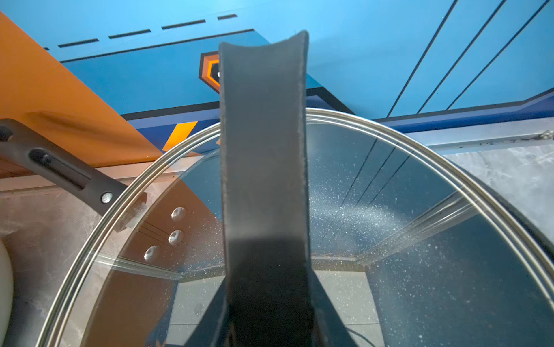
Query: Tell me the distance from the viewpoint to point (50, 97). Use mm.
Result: 199
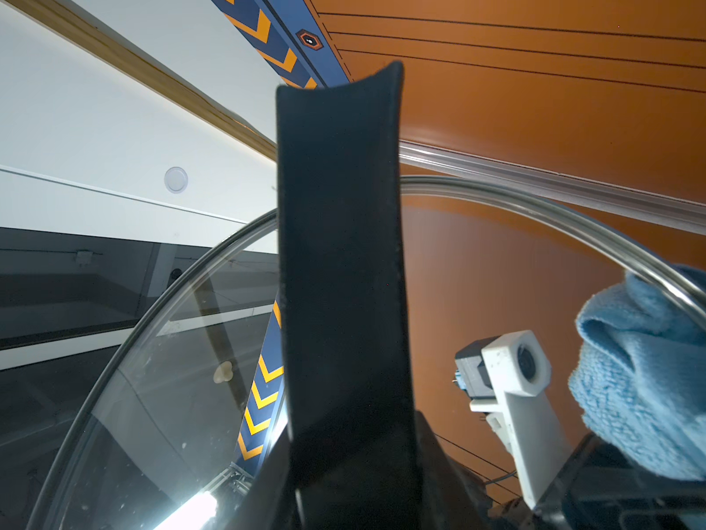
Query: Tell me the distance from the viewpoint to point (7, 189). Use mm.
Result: 1127
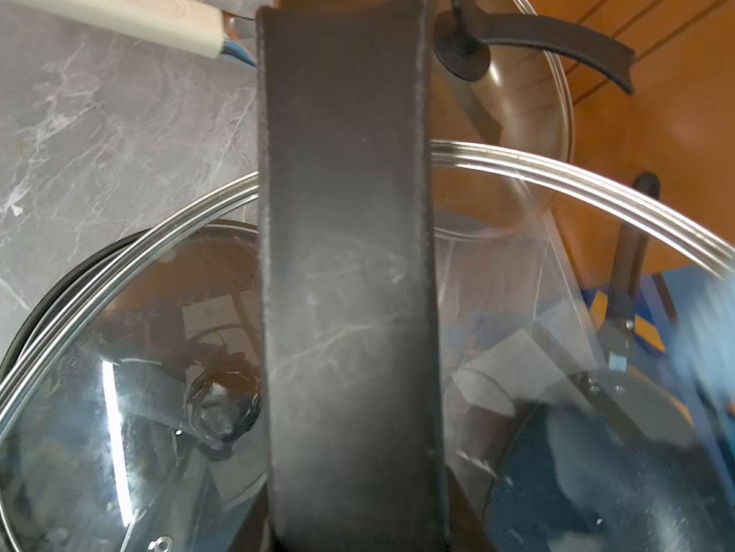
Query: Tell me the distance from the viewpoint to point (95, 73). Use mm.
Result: 320
